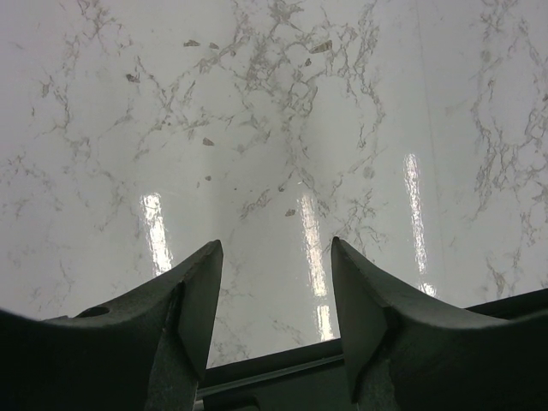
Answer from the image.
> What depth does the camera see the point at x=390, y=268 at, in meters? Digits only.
0.359
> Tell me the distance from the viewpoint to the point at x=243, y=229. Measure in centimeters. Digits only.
32.5
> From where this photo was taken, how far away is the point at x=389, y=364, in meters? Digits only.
0.074
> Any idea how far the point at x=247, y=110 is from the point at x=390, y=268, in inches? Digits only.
8.7
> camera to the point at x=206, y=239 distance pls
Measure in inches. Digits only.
12.5
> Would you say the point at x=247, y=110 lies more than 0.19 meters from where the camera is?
yep
